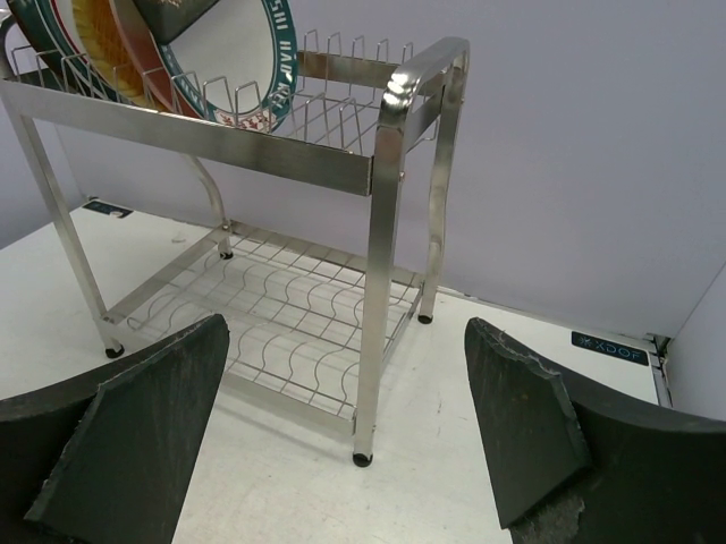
What lateral correction lines the TCP up with the plate at pixel column 238, row 40?
Answer:
left 12.2 centimetres
How far should the end effector advance along its axis to be level with the plate at pixel column 238, row 40?
Answer:
about 38.7 centimetres
